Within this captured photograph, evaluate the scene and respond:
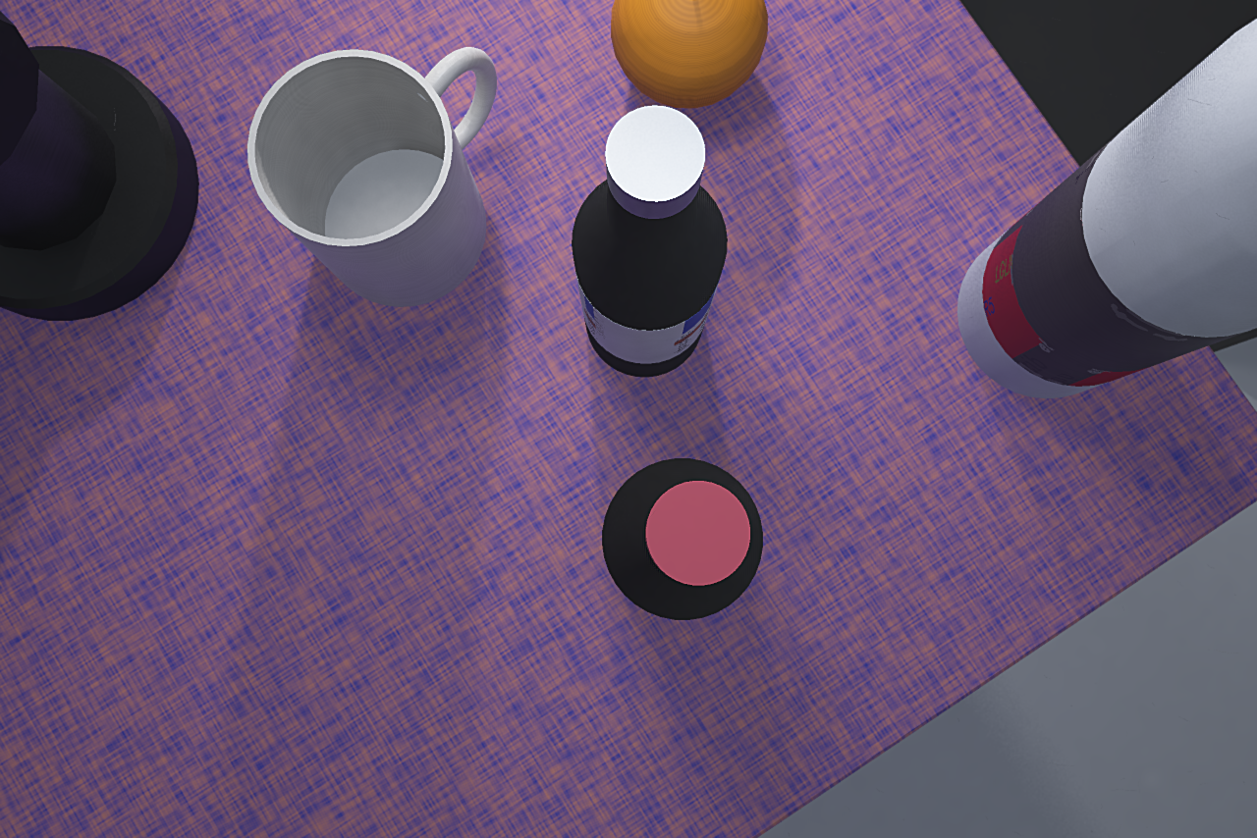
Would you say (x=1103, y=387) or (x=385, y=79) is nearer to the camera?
(x=385, y=79)

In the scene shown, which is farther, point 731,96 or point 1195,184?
point 731,96

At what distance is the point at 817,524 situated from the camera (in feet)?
1.789

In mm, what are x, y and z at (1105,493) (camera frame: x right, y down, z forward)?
(238, 37, 547)

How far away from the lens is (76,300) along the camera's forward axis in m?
0.527

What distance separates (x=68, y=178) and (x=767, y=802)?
17.12 inches

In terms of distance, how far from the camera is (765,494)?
547 millimetres

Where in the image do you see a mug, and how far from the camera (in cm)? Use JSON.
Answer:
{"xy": [375, 170], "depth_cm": 56.4}

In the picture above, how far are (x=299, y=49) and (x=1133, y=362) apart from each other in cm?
43.6

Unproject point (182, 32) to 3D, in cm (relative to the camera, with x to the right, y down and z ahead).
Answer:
(-23.5, -20.4, 57.8)

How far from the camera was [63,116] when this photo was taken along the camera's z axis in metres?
0.484

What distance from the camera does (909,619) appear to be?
0.539m

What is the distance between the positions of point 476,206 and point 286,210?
9.0 cm

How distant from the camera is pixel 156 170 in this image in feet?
1.745

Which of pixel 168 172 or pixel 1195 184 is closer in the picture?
pixel 1195 184

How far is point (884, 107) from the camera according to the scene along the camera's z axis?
57.2 cm

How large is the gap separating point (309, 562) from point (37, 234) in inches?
7.82

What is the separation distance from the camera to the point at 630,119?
1.084 feet
